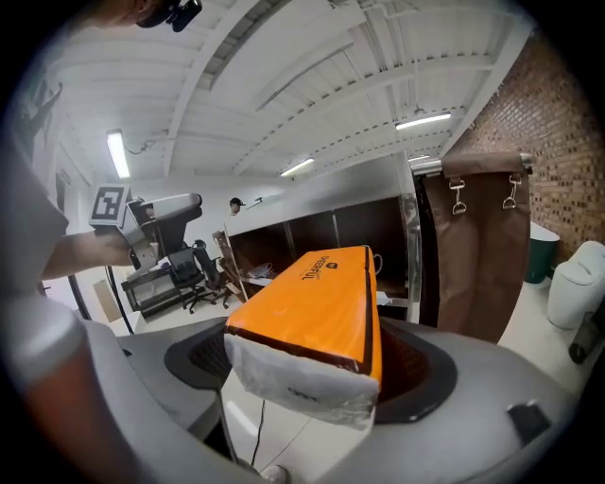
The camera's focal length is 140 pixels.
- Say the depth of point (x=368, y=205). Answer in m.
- about 0.637 m
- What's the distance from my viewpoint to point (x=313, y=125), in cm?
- about 255.6 cm
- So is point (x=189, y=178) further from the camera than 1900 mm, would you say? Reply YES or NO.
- YES
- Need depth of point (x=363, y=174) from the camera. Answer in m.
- about 0.236 m
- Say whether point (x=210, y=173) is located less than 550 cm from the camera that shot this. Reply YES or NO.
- YES
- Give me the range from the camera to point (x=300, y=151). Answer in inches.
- about 147.2 in
